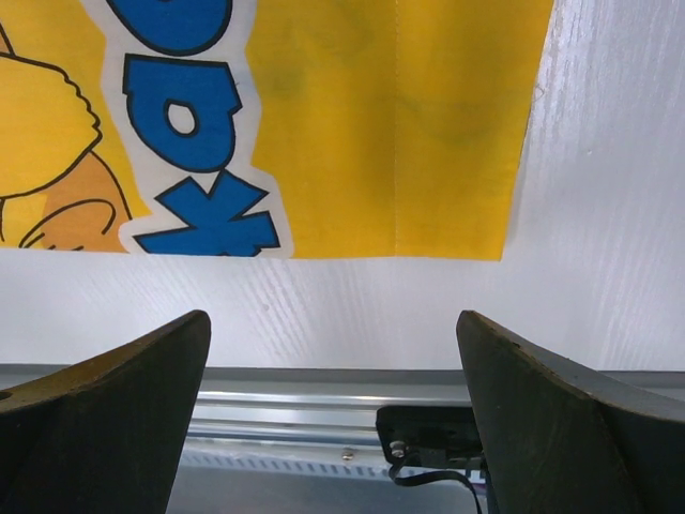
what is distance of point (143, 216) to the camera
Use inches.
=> ~8 inches
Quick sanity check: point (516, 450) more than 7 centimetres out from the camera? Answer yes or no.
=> yes
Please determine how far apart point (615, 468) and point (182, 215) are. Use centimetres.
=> ~18 centimetres
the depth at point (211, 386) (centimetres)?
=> ~30 centimetres
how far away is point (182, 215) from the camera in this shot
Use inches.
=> ~8 inches
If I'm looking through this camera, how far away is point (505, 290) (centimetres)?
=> ~20 centimetres
